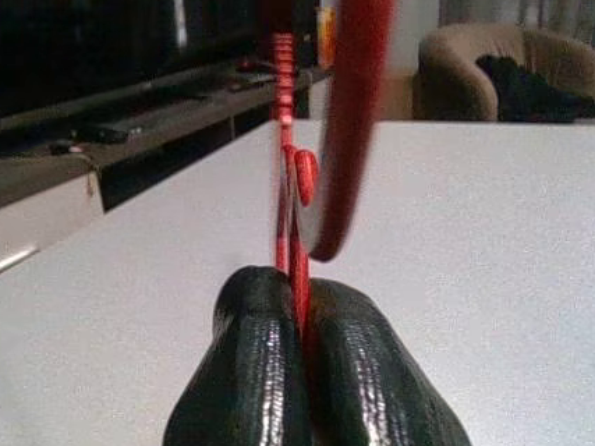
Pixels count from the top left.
depth of the spot at pixel (22, 252)
I'd say 39.8 inches.
What is the distance between the spot at pixel (297, 406) and the spot at pixel (329, 374), measured point to point?
Best guess: 0.3 inches.
What is the distance between the spot at pixel (350, 386) and the spot at pixel (39, 399), measured point to point?
Roughly 10.6 inches in a straight line.
From this vantage point, how far off is the spot at pixel (297, 406)?
Roughly 2.5 inches.
The spot at pixel (350, 386) and the spot at pixel (39, 399): which is further from the camera?
My answer is the spot at pixel (39, 399).
depth of the spot at pixel (329, 374)
Roughly 2.8 inches.
How far does the spot at pixel (22, 252) sit from the spot at pixel (569, 421)?
About 38.7 inches, straight-line.
